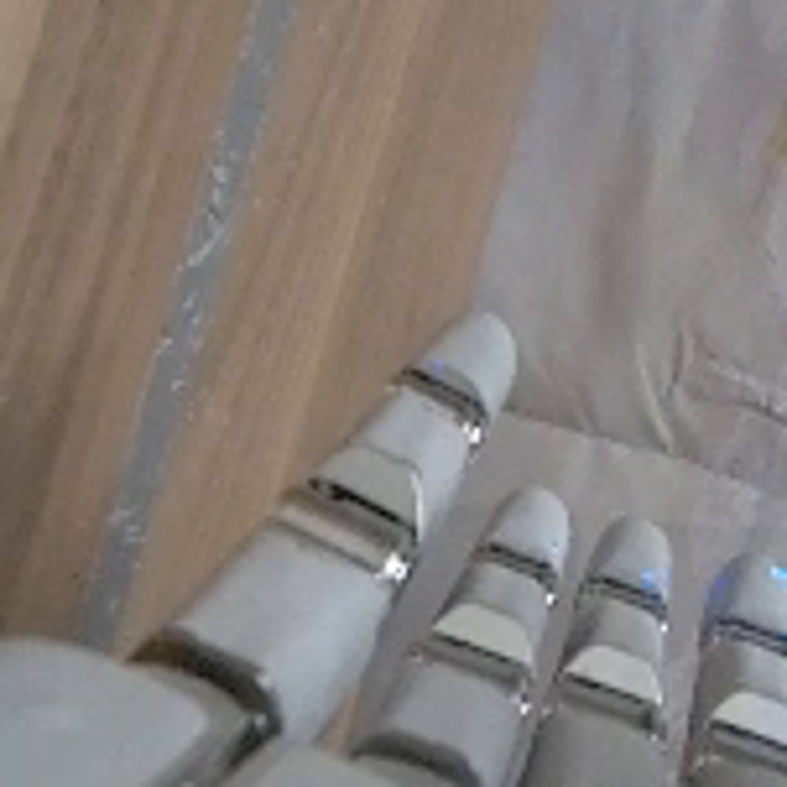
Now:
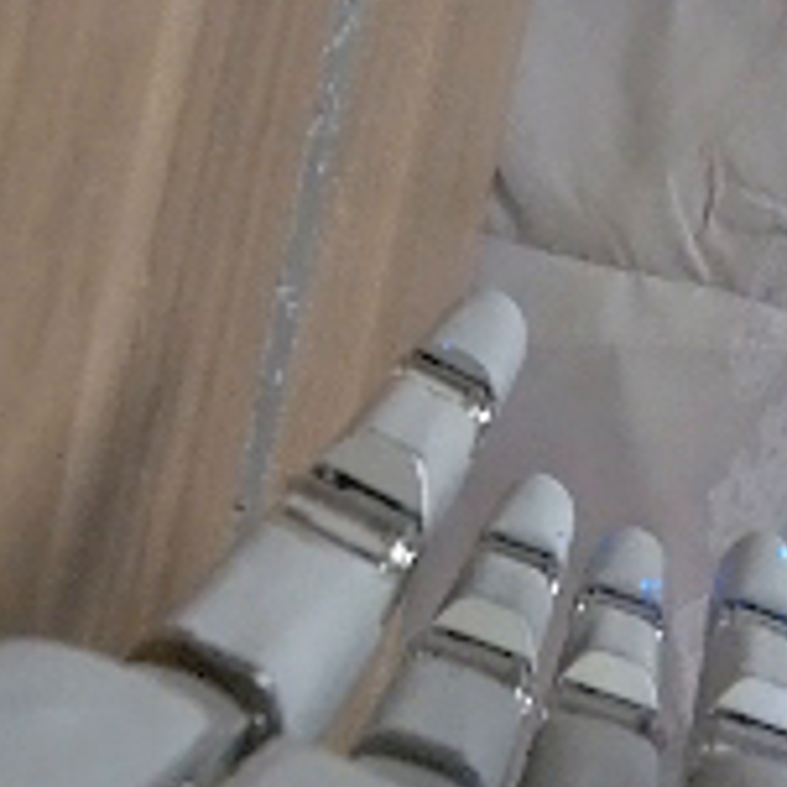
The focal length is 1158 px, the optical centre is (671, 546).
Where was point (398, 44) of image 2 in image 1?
[297, 244]
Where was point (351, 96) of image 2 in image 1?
[224, 307]
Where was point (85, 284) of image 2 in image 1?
out of view
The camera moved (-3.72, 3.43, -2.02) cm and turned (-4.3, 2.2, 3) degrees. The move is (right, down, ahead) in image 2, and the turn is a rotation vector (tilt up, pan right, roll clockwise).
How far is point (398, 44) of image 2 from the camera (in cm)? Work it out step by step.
Match in image 1: (297, 244)
Lens distortion: small, but non-square pixels can throw off triangulation
Depth ≈ 29.8 cm
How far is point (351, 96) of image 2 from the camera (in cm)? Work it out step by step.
Match in image 1: (224, 307)
Lens distortion: small, but non-square pixels can throw off triangulation
Depth ≈ 26.8 cm
